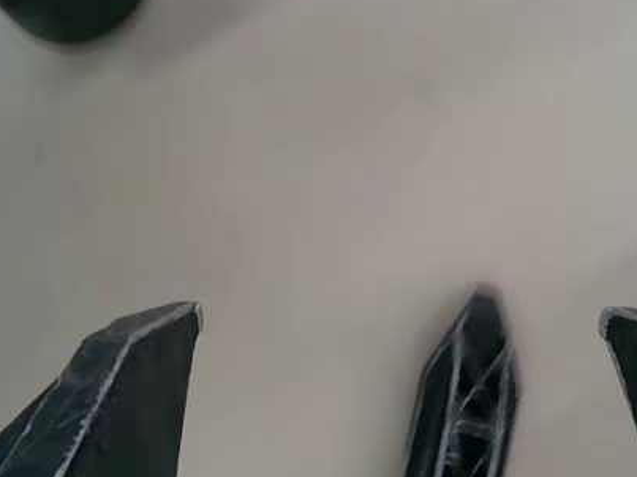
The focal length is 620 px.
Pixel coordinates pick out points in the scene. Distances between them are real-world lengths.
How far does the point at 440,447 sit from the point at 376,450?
1.9 cm

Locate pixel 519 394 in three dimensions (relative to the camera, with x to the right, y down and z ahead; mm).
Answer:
(55, 42, 163)

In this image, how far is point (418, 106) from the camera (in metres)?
0.183

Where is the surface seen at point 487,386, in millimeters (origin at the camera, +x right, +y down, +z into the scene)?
(44, 38, 156)

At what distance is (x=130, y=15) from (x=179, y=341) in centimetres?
13.2

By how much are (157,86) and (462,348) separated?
0.386 ft

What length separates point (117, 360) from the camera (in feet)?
0.239

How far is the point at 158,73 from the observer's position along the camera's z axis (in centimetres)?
19.1

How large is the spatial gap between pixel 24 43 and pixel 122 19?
0.104ft

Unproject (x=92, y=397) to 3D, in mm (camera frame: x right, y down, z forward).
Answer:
(-24, 17, 67)

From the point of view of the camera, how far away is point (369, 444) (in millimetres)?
165

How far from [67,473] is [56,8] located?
0.146 metres

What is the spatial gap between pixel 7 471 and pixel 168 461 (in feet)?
0.093

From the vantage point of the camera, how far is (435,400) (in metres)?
0.156

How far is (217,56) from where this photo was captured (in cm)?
19.1

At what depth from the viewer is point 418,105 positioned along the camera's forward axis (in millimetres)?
183

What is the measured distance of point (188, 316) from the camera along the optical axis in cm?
10.2

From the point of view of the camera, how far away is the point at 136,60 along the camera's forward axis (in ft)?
0.630
